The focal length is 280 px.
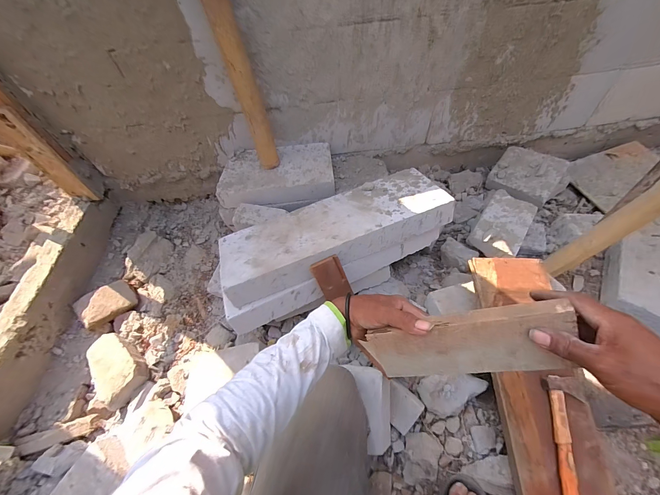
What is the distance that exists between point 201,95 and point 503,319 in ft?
3.262

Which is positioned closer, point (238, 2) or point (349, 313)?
point (349, 313)

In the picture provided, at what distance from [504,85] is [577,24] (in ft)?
0.702

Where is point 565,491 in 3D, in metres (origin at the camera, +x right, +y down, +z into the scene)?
(0.440, 0.456, 0.525)

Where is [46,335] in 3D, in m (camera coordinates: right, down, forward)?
(-0.887, 0.277, 0.882)

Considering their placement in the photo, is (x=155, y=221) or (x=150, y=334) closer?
(x=150, y=334)

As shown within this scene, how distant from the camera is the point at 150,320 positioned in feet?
3.192

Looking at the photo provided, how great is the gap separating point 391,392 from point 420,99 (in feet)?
3.003

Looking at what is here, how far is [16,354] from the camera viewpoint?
2.603 ft

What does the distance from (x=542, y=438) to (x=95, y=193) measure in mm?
1561

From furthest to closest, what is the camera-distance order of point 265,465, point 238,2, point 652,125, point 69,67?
point 652,125, point 69,67, point 238,2, point 265,465

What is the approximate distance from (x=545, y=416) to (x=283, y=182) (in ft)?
2.966

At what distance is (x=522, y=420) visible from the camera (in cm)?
58.2

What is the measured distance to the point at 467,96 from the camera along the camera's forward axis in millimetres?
976

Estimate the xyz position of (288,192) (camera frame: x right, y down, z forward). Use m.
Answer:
(-0.140, -0.189, 0.960)

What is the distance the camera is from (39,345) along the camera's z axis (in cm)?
85.3

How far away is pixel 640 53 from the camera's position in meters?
0.919

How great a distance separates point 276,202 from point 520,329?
2.756 ft

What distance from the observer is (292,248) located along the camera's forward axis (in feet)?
2.286

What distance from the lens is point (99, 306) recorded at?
0.940 meters

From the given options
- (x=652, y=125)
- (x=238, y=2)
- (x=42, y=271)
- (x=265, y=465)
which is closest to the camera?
(x=265, y=465)

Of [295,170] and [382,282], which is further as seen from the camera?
[295,170]

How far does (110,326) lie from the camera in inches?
38.16
